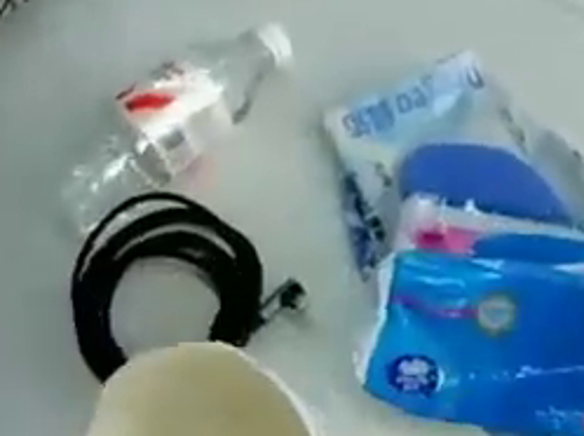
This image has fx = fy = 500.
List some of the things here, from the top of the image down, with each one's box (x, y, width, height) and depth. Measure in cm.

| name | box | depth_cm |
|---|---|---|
| clear plastic bottle | [63, 23, 230, 209] | 26.2 |
| black coiled cable | [70, 192, 235, 188] | 27.0 |

